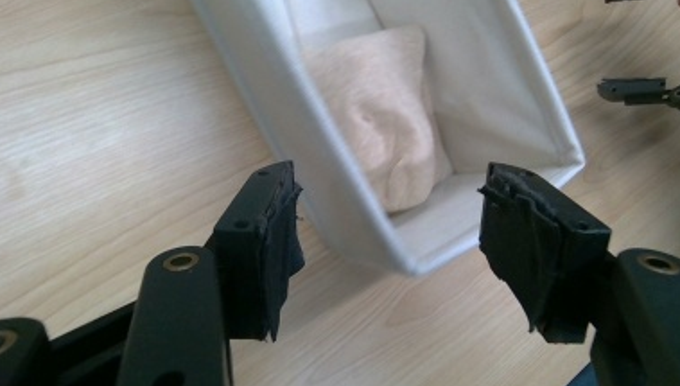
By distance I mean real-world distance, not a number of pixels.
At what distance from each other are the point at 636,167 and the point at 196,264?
0.39 m

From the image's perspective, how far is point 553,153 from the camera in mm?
188

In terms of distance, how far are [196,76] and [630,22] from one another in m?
0.37

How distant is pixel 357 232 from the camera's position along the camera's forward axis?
164 mm

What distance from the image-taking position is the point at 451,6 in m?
0.20

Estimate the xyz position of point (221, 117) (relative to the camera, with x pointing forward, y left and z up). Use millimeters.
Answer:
(220, 66, 42)

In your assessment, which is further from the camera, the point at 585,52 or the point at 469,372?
the point at 585,52

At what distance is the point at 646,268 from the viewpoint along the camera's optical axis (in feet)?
0.22

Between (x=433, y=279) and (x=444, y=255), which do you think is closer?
(x=444, y=255)

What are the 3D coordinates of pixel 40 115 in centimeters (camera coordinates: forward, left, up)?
(19.2, 14.6, 3.8)

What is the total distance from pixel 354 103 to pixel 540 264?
0.13m

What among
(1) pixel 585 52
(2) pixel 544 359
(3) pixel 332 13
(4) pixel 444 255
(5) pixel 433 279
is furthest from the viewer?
(1) pixel 585 52

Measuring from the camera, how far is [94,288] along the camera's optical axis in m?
0.20

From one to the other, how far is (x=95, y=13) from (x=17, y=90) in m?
0.05

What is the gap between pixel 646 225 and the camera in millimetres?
334

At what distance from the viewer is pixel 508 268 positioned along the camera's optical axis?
3.77 inches

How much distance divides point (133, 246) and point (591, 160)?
33.9 cm

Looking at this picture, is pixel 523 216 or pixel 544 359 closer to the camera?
pixel 523 216

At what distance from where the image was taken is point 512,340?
0.914 feet

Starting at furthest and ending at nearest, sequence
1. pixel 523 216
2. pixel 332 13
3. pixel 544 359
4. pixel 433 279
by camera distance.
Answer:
pixel 544 359
pixel 433 279
pixel 332 13
pixel 523 216

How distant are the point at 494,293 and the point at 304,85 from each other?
0.713ft

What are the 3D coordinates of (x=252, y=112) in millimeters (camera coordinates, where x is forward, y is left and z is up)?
(224, 50, 46)

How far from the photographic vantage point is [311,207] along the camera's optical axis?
22.3cm
